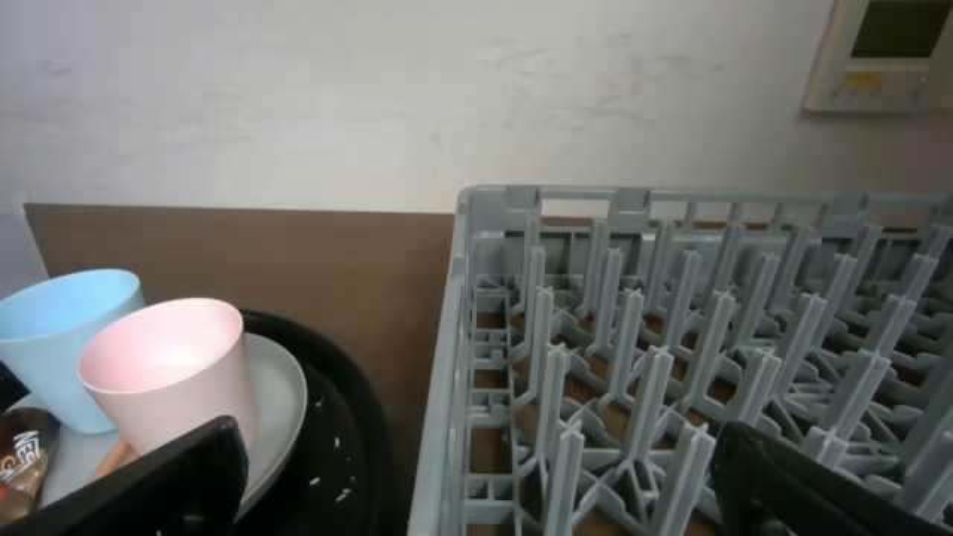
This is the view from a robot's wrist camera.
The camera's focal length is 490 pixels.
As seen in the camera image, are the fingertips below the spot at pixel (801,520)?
no

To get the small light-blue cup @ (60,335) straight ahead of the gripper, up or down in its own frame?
down

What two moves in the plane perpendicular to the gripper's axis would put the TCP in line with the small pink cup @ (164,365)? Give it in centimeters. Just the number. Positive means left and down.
(18.3, 9.9)

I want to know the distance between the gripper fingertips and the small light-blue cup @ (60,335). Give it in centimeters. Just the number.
27.2

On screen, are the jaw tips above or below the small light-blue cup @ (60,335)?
below

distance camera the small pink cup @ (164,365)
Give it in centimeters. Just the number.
28.3

